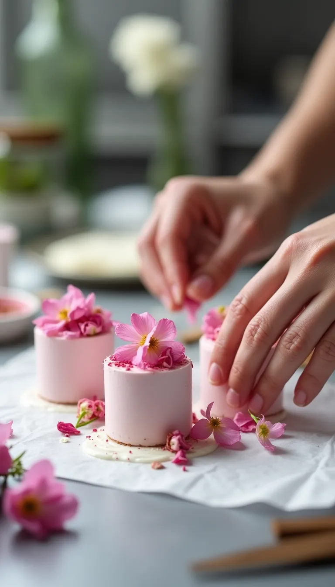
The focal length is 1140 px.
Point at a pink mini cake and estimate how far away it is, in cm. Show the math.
Pixel: (147, 384)
Endpoints: (145, 445), (151, 315)
Size in the image = √((151 - 145)² + (445 - 315)²) = 130 px
Real size ≈ 8.3 cm
Depth = focal length × real size / size in the image = 1140 × 8.3 / 130 = 72.8 cm
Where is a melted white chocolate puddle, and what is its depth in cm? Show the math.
Pixel: (138, 451)
Endpoints: (83, 448), (213, 451)
Size in the image = √((213 - 83)² + (451 - 448)²) = 130 px
Real size ≈ 8.4 cm
Depth = focal length × real size / size in the image = 1140 × 8.4 / 130 = 73.7 cm
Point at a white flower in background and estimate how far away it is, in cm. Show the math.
Pixel: (153, 54)
Endpoints: (117, 28), (189, 78)
Size in the image = √((189 - 117)² + (78 - 28)²) = 88 px
Real size ≈ 10.2 cm
Depth = focal length × real size / size in the image = 1140 × 10.2 / 88 = 132.1 cm
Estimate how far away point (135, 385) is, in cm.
72.6
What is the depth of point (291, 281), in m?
0.746
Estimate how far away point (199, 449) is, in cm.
73.7
